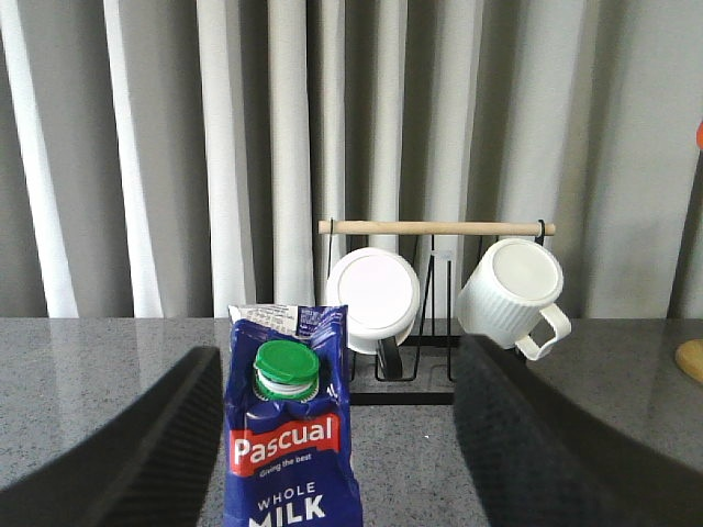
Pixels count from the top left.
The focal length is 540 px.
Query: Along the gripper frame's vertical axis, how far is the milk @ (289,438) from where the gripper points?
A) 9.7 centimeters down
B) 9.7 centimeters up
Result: A) 9.7 centimeters down
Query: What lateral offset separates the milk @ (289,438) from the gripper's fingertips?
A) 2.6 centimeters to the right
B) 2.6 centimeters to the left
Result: B) 2.6 centimeters to the left
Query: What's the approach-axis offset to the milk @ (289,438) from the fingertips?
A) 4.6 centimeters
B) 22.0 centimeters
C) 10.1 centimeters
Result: C) 10.1 centimeters
